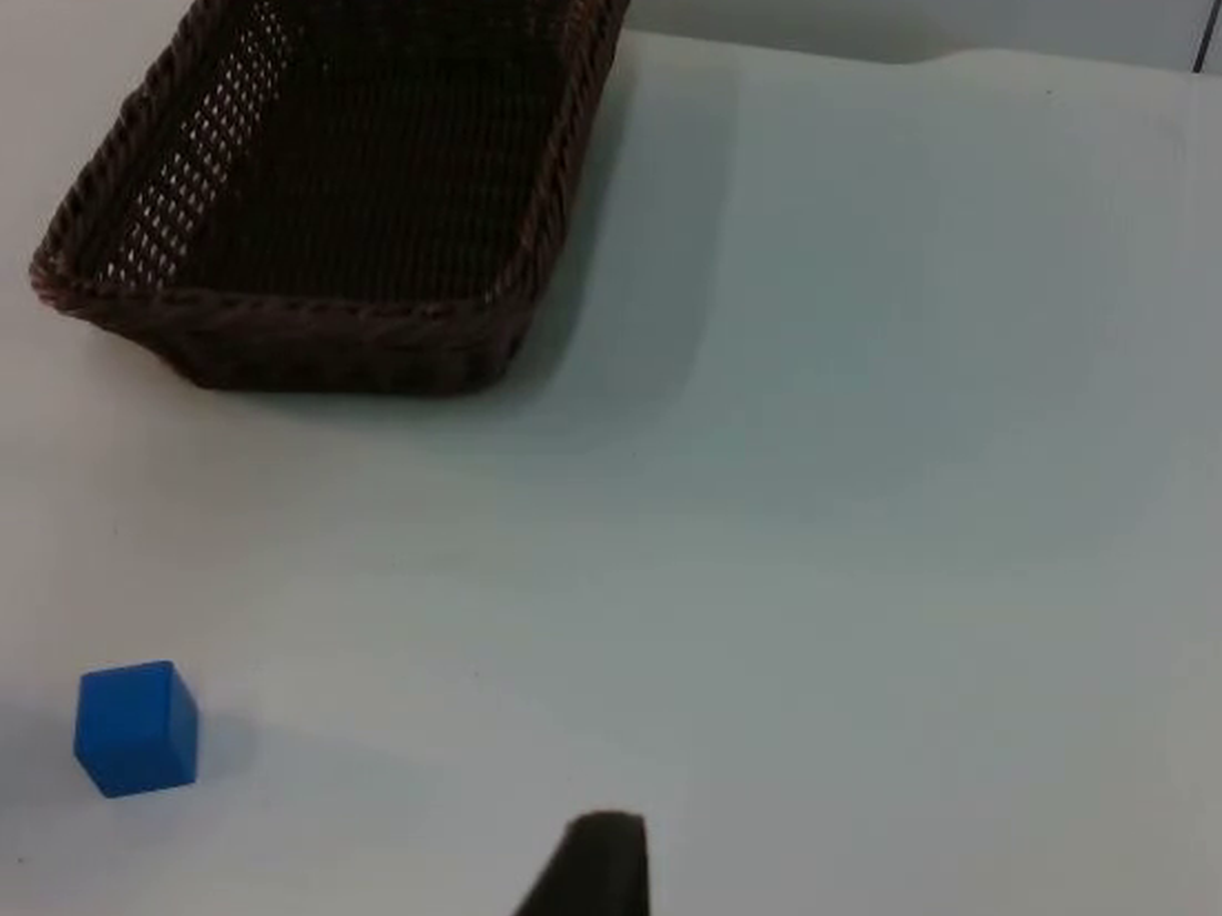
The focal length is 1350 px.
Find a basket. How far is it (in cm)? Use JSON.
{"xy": [355, 167], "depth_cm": 63.3}
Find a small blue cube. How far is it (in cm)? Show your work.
Position in the image: (136, 728)
Endpoints: (125, 666), (146, 793)
Size in the image = sqrt((146 - 125)**2 + (793 - 666)**2) = 129 px
Physical size ~ 4.1 cm
Depth = focal length * physical size / size in the image = 1350 * 4.1 / 129 = 42.9 cm
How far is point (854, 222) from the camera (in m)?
0.632
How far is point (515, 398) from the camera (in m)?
0.554
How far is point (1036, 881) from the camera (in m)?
0.421
